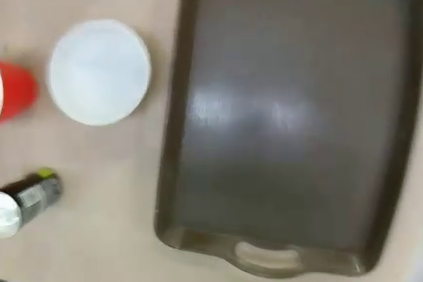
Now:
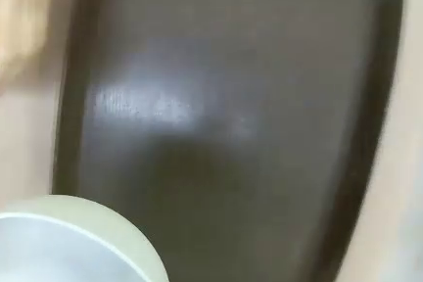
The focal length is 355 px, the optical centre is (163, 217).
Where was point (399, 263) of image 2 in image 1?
out of view
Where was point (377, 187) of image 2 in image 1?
[418, 146]
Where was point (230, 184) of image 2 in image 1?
[306, 142]
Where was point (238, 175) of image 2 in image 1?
[312, 135]
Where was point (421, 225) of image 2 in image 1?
out of view
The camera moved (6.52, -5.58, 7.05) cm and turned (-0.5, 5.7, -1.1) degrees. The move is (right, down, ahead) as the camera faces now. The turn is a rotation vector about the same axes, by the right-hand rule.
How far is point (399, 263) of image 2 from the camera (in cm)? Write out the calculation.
Match in image 1: out of view, so can't triangulate
Depth ≈ 130.5 cm
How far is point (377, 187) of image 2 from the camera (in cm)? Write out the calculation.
Match in image 1: (418, 146)
Lens distortion: too large to triangulate
Depth ≈ 31.5 cm
